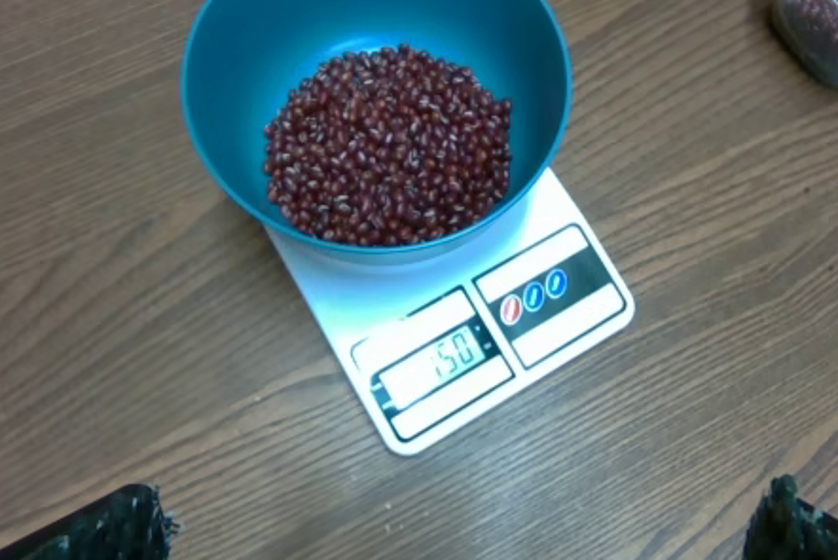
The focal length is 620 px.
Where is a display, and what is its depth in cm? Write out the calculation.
Position in the image: (437, 365)
Opposite edges: (389, 392), (477, 339)
Span in the image = sqrt((477 - 389)^2 + (392 - 339)^2) = 103 px
Physical span: about 5.2 cm
Distance from the camera = focal length * physical span / span in the image = 620 * 5.2 / 103 = 31.3 cm
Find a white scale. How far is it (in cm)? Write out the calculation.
Position in the image: (454, 327)
Opposite edges: (334, 349), (579, 212)
Span in the image = sqrt((579 - 334)^2 + (349 - 212)^2) = 281 px
Physical span: about 15.1 cm
Distance from the camera = focal length * physical span / span in the image = 620 * 15.1 / 281 = 33.3 cm
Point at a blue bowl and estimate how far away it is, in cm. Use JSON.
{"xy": [294, 14], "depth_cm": 31.1}
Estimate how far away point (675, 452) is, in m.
0.328
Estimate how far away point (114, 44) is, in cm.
37.8
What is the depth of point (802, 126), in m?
0.391
